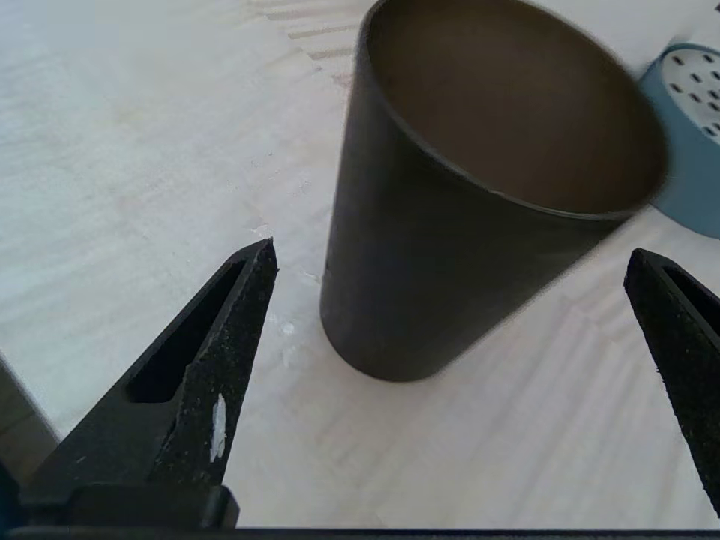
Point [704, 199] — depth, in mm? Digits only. 260
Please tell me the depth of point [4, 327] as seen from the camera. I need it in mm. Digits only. 171
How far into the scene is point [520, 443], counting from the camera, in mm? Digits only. 185
